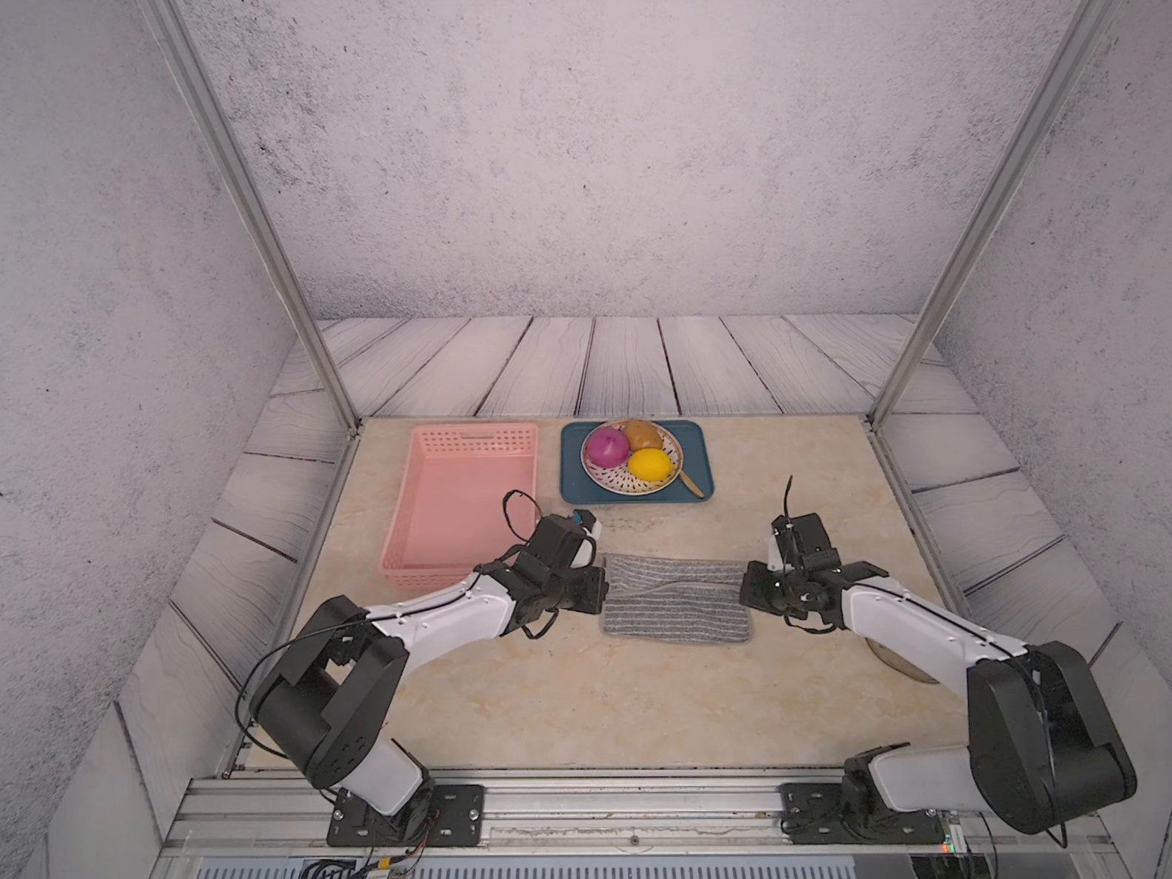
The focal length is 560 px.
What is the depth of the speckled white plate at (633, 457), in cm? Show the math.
Real size ≈ 16.0 cm
Opposite edges: (633, 419), (633, 495)
Size in the image = 495 - 419 = 76 px
Depth = focal length * real size / size in the image = 560 * 16.0 / 76 = 117.9 cm
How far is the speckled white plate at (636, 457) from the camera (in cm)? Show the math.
Real size ≈ 18.7 cm
Opposite edges: (590, 457), (683, 457)
Size in the image = 683 - 590 = 93 px
Depth = focal length * real size / size in the image = 560 * 18.7 / 93 = 112.6 cm
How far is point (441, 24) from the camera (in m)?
0.740
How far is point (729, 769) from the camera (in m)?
0.812
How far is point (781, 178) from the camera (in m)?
0.888
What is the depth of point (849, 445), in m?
1.207
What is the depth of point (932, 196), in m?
0.910
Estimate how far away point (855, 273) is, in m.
1.011
